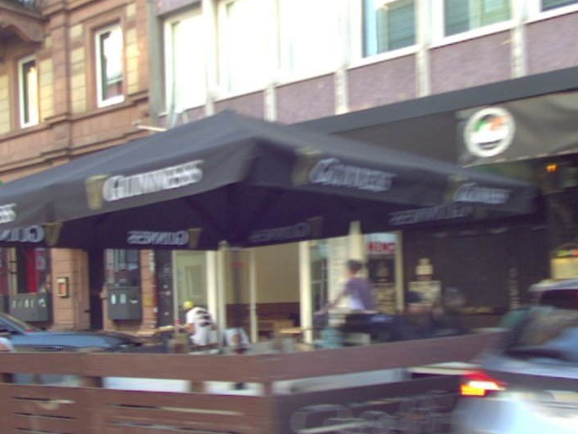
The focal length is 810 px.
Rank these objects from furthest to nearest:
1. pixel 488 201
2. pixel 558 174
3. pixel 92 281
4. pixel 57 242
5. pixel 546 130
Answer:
pixel 92 281, pixel 558 174, pixel 546 130, pixel 57 242, pixel 488 201

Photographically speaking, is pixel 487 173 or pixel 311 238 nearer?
pixel 487 173

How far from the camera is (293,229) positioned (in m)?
9.45

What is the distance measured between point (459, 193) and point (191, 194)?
8.86 ft

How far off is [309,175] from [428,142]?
6293 mm

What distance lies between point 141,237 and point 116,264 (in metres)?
7.37

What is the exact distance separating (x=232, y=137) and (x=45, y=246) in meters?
4.00

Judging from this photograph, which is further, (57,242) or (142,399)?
(57,242)

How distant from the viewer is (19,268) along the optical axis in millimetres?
19263

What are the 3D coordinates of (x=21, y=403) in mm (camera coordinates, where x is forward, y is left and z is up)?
(6103, 2060, -1391)

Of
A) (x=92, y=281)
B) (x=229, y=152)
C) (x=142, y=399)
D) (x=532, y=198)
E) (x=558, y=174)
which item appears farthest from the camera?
(x=92, y=281)

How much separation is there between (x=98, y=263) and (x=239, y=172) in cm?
1428

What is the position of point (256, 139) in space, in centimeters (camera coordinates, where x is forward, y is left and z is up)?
(465, 19, 42)

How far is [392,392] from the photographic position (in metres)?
4.90

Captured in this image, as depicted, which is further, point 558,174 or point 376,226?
point 558,174

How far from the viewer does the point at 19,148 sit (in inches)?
760

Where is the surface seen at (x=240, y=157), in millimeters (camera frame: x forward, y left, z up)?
(4604, 272, 316)

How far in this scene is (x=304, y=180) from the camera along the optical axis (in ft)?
16.7

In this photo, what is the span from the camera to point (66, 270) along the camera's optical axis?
695 inches

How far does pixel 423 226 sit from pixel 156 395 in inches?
164

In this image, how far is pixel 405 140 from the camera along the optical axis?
11006mm

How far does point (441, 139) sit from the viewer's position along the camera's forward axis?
10953 millimetres

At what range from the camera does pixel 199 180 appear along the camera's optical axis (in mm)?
4820
